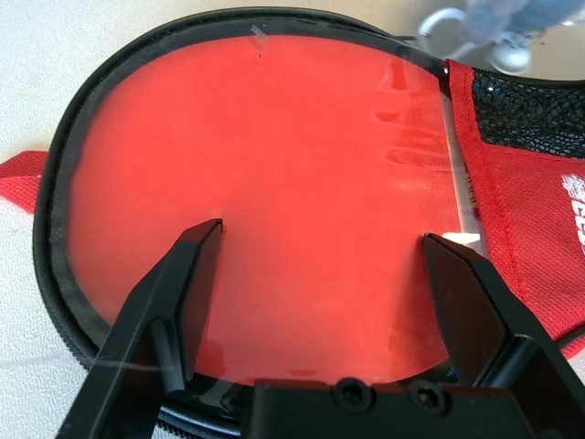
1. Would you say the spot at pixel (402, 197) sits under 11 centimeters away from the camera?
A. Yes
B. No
B
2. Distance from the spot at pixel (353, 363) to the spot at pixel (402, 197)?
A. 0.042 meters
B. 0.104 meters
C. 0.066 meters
C
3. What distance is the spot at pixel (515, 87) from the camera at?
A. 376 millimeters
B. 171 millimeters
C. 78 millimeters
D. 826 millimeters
B
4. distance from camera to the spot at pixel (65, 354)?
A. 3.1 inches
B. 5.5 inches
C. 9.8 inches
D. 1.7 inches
B
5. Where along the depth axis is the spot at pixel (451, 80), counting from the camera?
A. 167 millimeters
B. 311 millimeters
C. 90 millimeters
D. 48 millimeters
A
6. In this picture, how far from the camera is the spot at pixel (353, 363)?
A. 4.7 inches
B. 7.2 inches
A
